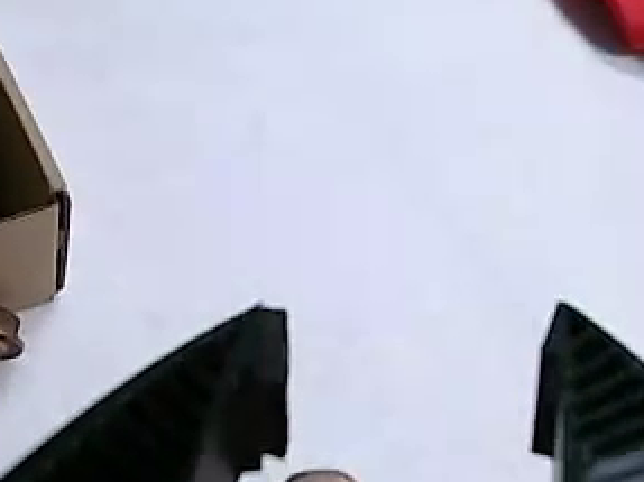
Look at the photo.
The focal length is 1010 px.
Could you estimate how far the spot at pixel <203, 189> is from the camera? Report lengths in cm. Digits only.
35.6
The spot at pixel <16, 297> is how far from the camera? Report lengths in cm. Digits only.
30.5
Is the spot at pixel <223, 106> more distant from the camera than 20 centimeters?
yes
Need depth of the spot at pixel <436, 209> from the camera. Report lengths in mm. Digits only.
375
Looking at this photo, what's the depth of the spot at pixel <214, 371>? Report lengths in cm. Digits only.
11.7
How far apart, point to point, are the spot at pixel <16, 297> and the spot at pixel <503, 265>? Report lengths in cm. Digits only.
16.8
